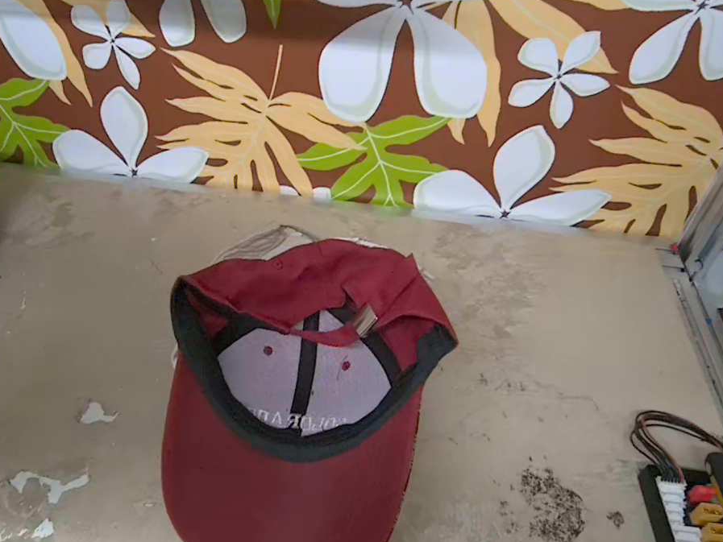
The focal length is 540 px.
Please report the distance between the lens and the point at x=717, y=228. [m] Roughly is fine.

0.68 m

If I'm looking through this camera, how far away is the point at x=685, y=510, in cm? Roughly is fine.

43 cm

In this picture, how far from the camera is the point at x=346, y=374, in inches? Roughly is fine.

18 in

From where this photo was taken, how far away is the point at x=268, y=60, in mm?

630 mm

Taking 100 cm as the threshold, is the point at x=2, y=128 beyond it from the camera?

No

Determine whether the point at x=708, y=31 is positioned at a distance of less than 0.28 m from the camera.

No

